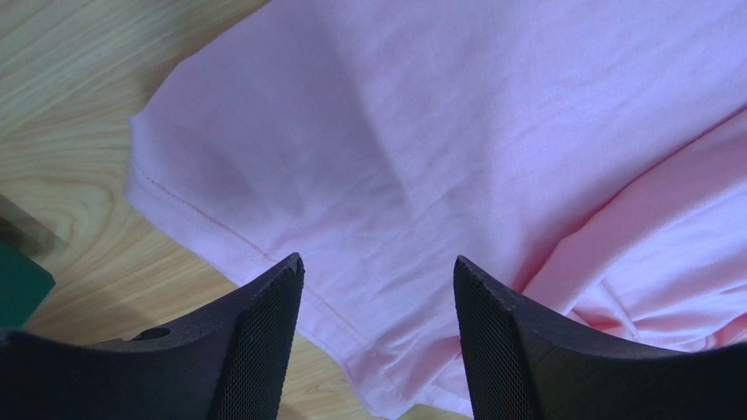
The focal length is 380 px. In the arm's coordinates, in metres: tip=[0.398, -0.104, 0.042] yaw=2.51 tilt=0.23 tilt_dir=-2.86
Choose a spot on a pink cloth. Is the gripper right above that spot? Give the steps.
Pink cloth: pixel (382, 136)
Where the gripper would land: (368, 212)
Error right in the picture: about 0.006 m
Error up in the picture: about 0.039 m
Picture right, in the arm's axes = (cos(yaw), sin(yaw)) = (cos(2.51), sin(2.51)) = (-0.807, 0.590)
Picture up, in the arm's axes = (-sin(yaw), cos(yaw)) = (-0.590, -0.807)
Move = error right * picture right + error up * picture up = 0.006 * (-0.807, 0.590) + 0.039 * (-0.590, -0.807) = (-0.028, -0.028) m
Target = tip + move = (0.398, -0.104) + (-0.028, -0.028) = (0.370, -0.132) m
Distance to move = sqrt((-0.028)^2 + (-0.028)^2) = 0.040 m
Lined up (within 0.02 m)? 0.040 >= 0.02, so no
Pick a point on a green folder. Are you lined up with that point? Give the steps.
Green folder: pixel (27, 282)
Where the gripper would land: (368, 212)
Error right in the picture: about -0.134 m
Error up in the picture: about -0.003 m
Picture right, in the arm's axes = (cos(yaw), sin(yaw)) = (cos(2.51), sin(2.51)) = (-0.807, 0.590)
Picture up, in the arm's axes = (-sin(yaw), cos(yaw)) = (-0.590, -0.807)
Move = error right * picture right + error up * picture up = -0.134 * (-0.807, 0.590) + (-0.003) * (-0.590, -0.807) = (0.110, -0.077) m
Target = tip + move = (0.398, -0.104) + (0.110, -0.077) = (0.508, -0.181) m
Distance to move = sqrt(0.110^2 + (-0.077)^2) = 0.134 m
Lined up (within 0.02 m)? 0.134 >= 0.02, so no
